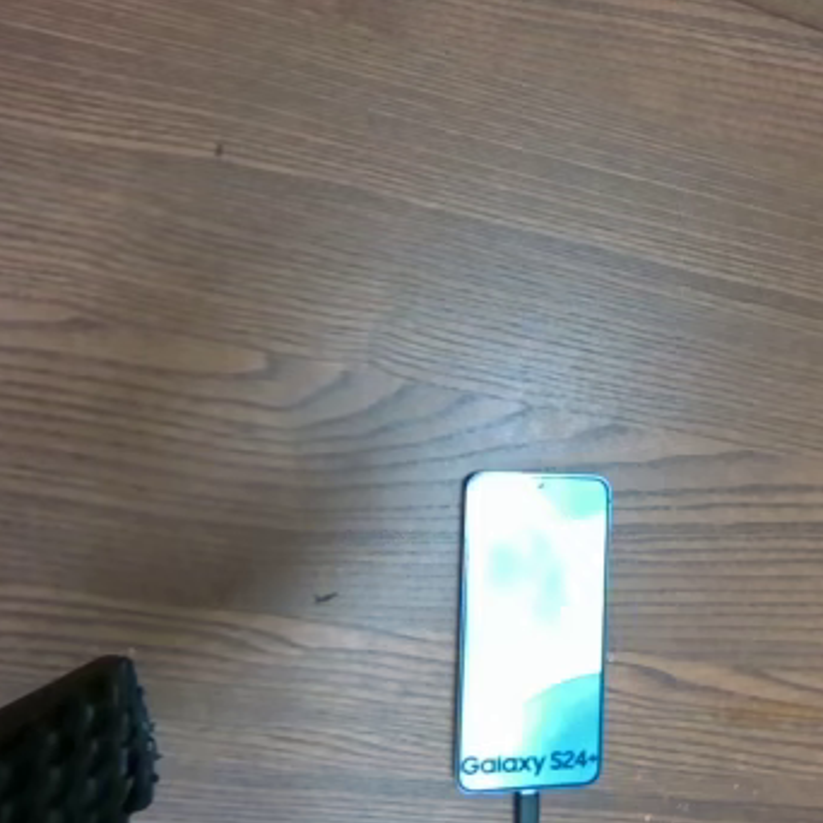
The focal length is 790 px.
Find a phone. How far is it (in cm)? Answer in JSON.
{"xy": [535, 516], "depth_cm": 39.2}
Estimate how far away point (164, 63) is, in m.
0.364
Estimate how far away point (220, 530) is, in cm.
36.2
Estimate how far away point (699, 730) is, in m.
0.422
